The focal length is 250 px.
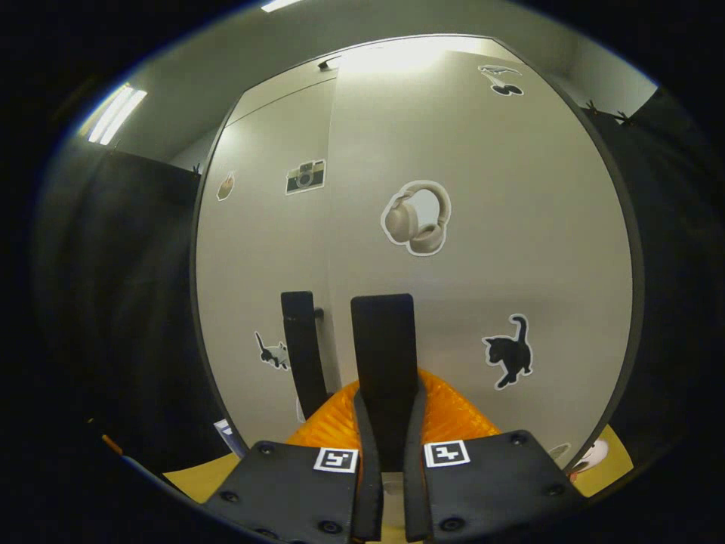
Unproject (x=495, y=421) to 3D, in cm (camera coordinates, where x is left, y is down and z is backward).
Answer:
(-10.4, 13.8, -13.6)

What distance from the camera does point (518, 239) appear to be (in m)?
0.139

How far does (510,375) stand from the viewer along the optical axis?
0.446 feet

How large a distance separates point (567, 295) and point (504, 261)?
0.058 metres

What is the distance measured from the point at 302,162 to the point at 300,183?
0.094 ft

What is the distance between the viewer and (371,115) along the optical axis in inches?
7.42

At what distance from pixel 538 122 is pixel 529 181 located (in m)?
0.085

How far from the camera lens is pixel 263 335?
9.15 inches

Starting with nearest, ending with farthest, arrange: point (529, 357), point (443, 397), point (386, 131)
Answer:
point (443, 397) → point (529, 357) → point (386, 131)

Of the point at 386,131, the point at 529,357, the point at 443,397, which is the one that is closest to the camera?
the point at 443,397

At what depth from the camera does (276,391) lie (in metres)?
0.231

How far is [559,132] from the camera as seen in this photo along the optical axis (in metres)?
0.125

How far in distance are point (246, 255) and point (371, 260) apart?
0.151m

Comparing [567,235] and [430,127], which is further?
[430,127]

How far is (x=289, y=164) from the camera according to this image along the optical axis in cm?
23.0

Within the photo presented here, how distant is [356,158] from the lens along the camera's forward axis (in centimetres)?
19.0

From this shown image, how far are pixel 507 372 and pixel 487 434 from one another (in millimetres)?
93

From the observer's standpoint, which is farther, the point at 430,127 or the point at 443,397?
the point at 430,127

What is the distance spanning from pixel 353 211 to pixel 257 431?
351 mm

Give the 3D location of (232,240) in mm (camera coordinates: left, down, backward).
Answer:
(157, -43, -259)

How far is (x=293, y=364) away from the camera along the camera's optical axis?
172mm

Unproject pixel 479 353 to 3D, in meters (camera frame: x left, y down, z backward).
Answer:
(-0.081, 0.065, -0.146)
